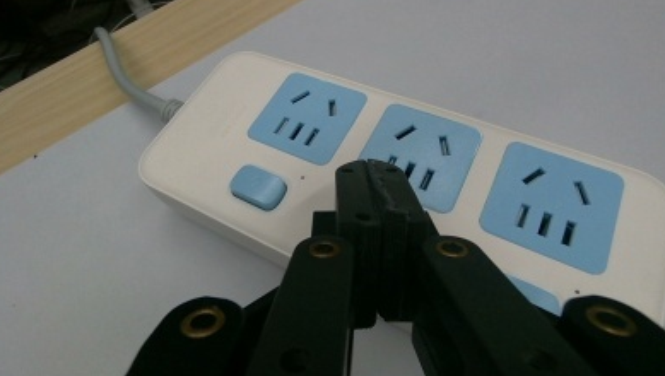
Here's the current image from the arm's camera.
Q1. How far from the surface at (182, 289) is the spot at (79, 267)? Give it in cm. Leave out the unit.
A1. 4.7

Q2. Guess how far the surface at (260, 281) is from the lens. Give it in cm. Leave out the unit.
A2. 13.8

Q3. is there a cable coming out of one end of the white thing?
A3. yes, a grey cable comes out of its left end.

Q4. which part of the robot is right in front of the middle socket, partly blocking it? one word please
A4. gripper

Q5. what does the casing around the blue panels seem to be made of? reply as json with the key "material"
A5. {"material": "plastic"}

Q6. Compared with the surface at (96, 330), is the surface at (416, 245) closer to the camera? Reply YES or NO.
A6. YES.

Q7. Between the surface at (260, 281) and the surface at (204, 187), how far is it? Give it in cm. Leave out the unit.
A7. 4.0

